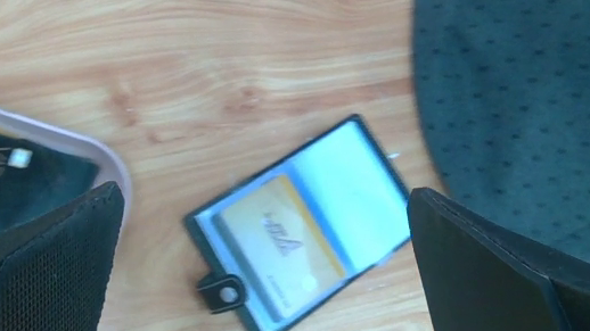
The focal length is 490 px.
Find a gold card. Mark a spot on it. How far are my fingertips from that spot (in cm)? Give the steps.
Where the fingertips would meet: pixel (265, 191), depth ≈ 14.9 cm
Gold card: pixel (267, 224), depth ≈ 34.3 cm
Forward = object depth - fingertip depth = 34.3 - 14.9 = 19.4 cm
Right of the fingertips ≈ 0.1 cm
Down from the fingertips ≈ 4.7 cm
Distance = √(forward² + right² + down²) = √(19.4² + 0.1² + 4.7²) = 20.0 cm
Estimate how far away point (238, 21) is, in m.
0.386
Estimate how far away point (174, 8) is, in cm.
37.6
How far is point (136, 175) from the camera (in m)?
0.342
